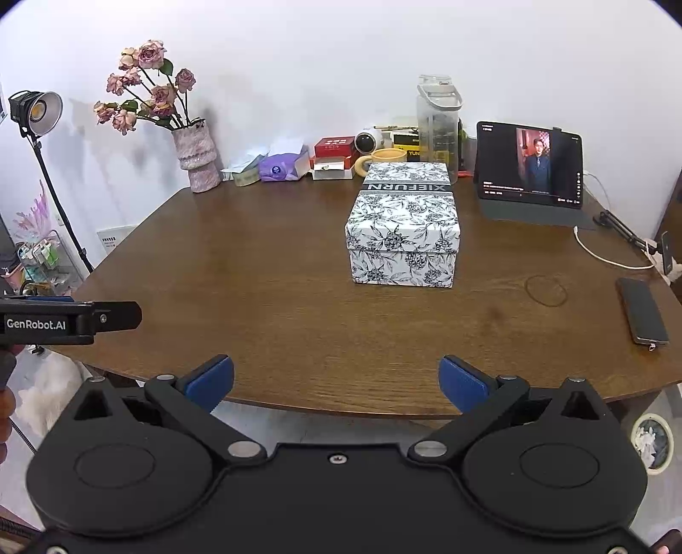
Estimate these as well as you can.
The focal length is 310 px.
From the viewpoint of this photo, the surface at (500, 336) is 37.5 cm away.
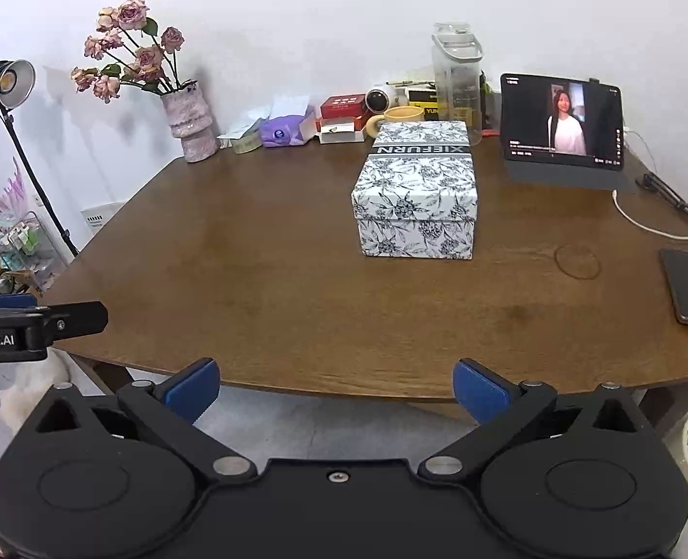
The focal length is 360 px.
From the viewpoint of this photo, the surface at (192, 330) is 46.6 cm away.
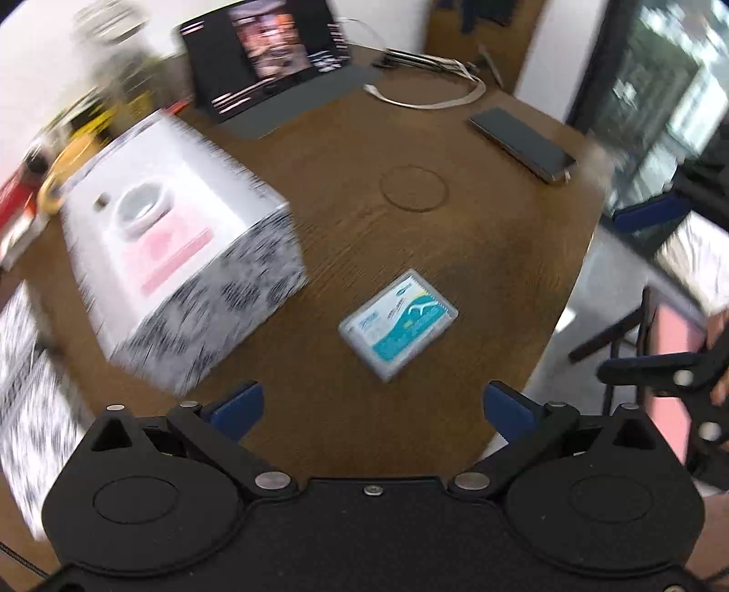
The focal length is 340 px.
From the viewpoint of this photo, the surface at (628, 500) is 4.2 cm away.
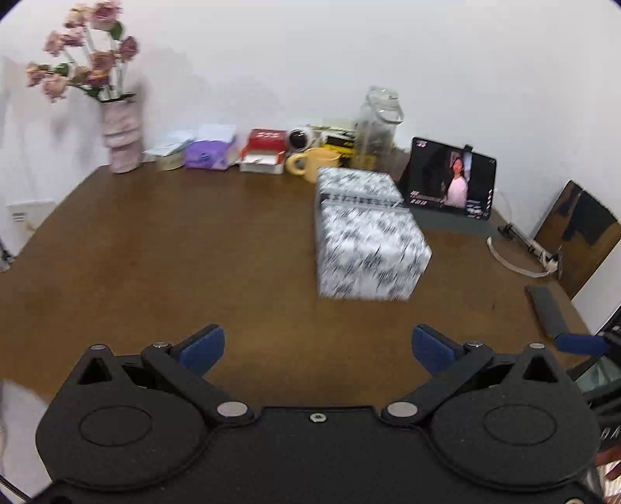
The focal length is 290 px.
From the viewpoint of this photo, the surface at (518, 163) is 92.7 cm away.
